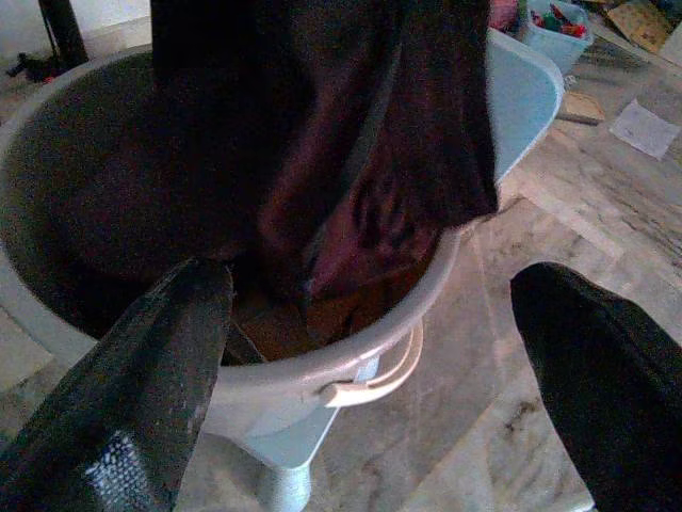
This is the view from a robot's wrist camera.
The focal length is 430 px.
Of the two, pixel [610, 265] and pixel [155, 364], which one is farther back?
pixel [610, 265]
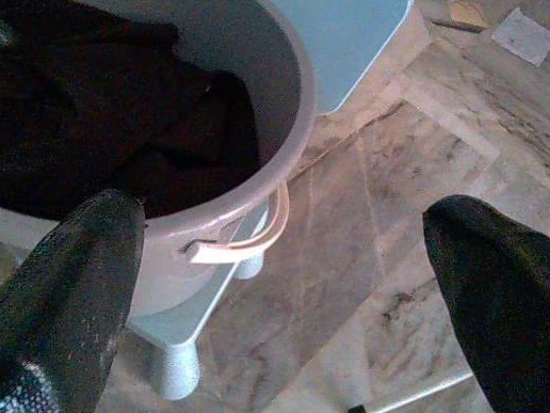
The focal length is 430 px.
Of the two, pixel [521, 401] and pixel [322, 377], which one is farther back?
pixel [322, 377]
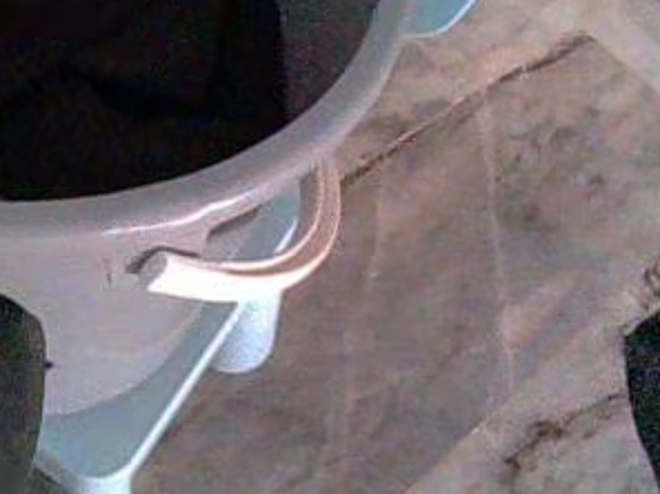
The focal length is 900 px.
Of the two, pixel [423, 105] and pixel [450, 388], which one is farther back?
pixel [423, 105]
